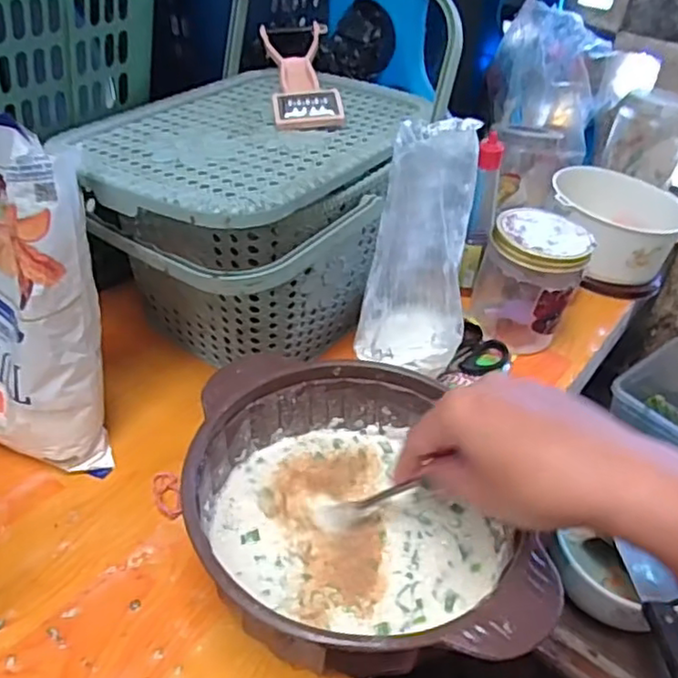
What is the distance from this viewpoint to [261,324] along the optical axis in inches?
20.21

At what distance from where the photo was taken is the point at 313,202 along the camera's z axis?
1.455 ft

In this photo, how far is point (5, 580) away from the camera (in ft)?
1.319

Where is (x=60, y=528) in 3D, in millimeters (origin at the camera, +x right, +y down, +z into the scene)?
(-188, 127, 428)

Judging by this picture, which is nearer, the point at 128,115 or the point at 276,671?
the point at 276,671

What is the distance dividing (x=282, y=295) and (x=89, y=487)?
0.658 ft

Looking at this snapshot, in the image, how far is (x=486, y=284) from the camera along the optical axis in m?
0.674

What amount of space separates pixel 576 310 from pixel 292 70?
1.247 ft

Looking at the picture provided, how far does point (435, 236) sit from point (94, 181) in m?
0.246

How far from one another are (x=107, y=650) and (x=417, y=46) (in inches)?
23.57

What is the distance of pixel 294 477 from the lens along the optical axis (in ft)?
1.507

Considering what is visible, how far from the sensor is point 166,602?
39.8 centimetres

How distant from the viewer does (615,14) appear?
35.29 inches

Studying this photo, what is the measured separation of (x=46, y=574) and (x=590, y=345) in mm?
529

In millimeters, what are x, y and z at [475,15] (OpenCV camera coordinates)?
(210, -500, 982)

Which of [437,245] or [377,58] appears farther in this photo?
[377,58]

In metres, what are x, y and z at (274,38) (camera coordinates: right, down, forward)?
(-0.064, -0.301, 0.638)

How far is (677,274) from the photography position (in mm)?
963

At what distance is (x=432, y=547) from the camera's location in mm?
419

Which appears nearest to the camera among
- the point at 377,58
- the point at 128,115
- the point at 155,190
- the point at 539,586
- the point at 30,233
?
the point at 539,586

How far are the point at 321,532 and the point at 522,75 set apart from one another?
0.701m

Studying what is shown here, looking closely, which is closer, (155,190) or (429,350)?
(155,190)

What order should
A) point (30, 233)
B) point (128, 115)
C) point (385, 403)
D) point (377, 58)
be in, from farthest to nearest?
point (377, 58), point (128, 115), point (385, 403), point (30, 233)
